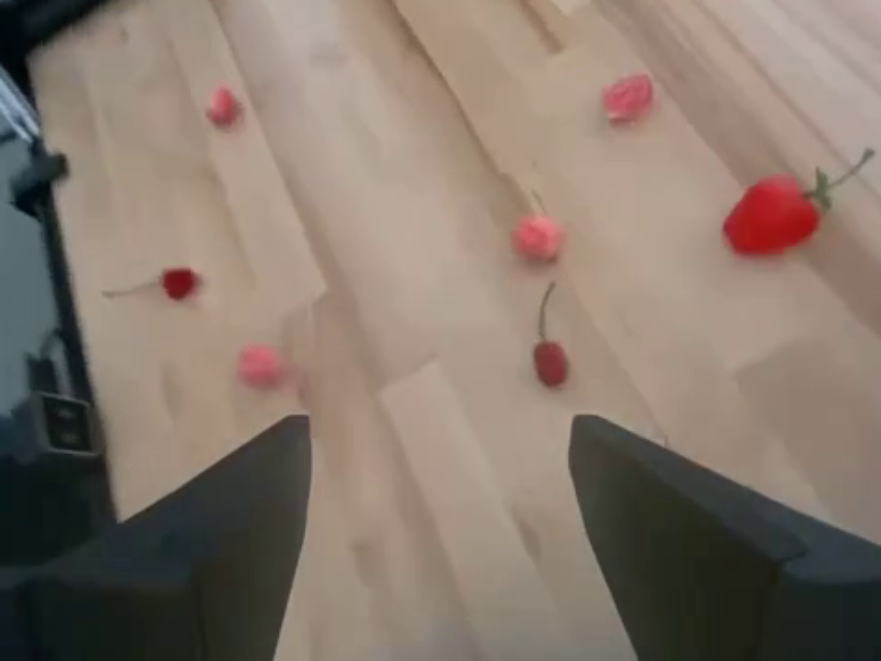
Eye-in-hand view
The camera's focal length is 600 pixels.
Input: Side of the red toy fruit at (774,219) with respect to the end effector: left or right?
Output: Measured against the claw, the red toy fruit at (774,219) lies right.
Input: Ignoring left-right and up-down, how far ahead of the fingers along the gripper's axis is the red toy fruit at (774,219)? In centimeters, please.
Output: The fingertips would draw even with the red toy fruit at (774,219) after a forward move of 21.3 cm.
